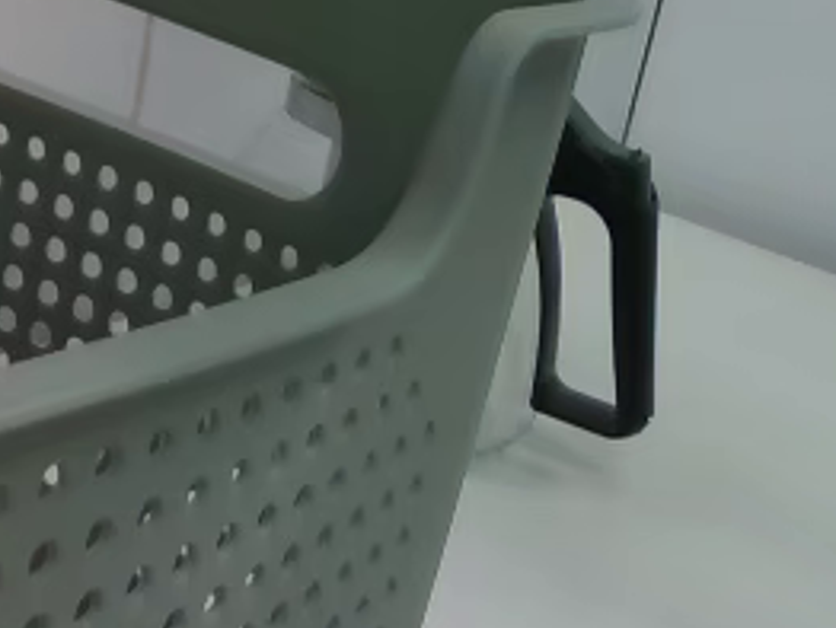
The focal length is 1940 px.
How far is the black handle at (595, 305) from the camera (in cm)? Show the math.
Actual size: about 10.0 cm
Opposite edges: (592, 431), (600, 128)
Apparent size = sqrt((600 - 592)^2 + (431 - 128)^2) = 303 px
Distance = focal length * actual size / apparent size = 1940 * 10.0 / 303 = 64.0 cm
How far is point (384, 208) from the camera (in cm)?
38.8
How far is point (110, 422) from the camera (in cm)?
23.4
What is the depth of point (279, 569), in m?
0.294
